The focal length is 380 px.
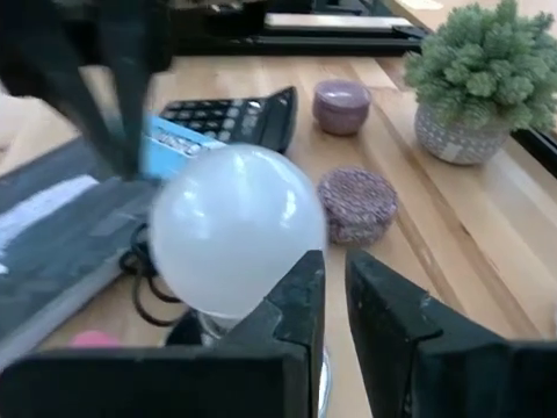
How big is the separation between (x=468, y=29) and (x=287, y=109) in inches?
6.71

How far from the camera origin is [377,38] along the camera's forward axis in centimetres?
57.3

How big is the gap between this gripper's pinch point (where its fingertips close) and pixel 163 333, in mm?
159

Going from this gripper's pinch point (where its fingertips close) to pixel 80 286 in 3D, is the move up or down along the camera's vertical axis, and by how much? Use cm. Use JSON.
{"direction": "down", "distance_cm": 2.8}

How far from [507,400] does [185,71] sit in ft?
1.69

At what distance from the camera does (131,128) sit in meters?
0.13

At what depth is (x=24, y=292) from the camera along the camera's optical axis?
230 mm

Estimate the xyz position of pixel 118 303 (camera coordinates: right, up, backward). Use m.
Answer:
(-0.101, -0.060, -0.245)

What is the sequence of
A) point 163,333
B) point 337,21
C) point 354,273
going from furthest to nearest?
point 337,21, point 163,333, point 354,273

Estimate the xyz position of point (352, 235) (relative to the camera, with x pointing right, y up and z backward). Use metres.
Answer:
(0.053, -0.019, -0.268)

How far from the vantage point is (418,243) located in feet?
0.97

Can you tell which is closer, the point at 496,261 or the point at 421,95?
the point at 496,261

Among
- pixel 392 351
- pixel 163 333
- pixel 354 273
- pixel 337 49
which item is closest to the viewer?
pixel 392 351

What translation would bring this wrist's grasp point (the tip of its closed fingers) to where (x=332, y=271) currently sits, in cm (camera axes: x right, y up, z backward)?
(2.3, -2.7, -16.3)

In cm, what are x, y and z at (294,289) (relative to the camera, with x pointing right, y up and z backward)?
(0.3, -1.7, -7.8)

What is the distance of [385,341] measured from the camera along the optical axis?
0.238 feet

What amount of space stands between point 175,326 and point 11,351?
0.09 metres

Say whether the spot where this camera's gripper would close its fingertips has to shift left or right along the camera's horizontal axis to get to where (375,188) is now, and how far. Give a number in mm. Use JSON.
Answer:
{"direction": "right", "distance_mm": 57}

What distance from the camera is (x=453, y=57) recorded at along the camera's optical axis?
12.19 inches

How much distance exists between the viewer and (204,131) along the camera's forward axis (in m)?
0.35

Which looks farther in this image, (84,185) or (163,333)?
(84,185)

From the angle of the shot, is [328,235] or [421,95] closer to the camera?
[328,235]

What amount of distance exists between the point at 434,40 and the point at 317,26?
0.972ft

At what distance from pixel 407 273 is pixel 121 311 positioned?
198 mm

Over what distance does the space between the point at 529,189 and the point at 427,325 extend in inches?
14.44

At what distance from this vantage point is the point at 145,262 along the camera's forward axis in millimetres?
245

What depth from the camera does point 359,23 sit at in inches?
24.93
